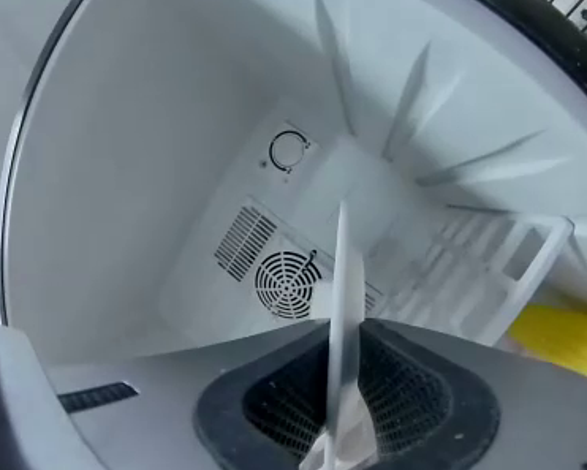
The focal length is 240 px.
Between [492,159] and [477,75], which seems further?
[492,159]

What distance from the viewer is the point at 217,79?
170mm

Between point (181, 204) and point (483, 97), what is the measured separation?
0.27 m

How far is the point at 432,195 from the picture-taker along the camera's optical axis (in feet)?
0.67

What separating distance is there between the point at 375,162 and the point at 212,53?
0.18m

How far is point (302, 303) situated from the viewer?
10.62 inches

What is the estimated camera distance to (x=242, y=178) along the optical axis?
27.8 cm

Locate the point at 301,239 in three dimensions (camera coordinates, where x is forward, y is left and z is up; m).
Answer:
(0.269, -0.009, -0.005)

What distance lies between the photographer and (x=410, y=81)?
6.9 cm

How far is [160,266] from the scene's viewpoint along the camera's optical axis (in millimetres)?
290

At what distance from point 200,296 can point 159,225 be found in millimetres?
120

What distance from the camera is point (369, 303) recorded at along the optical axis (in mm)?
259

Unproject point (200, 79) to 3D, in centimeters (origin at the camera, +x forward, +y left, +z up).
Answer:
(15.9, 7.5, 11.2)

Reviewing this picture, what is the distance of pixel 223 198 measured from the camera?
0.29 metres

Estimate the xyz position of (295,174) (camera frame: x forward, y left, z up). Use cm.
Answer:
(25.9, -0.1, 6.6)

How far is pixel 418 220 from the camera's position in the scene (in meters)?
0.23

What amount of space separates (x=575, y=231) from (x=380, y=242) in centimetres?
19.0

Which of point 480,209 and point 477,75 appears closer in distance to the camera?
point 477,75

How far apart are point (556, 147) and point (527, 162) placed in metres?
0.02

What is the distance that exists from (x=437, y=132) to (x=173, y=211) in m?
0.25

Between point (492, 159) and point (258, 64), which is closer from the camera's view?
point (492, 159)

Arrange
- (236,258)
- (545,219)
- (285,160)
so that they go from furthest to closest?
1. (236,258)
2. (285,160)
3. (545,219)

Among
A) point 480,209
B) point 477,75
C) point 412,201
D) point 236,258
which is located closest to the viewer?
point 477,75
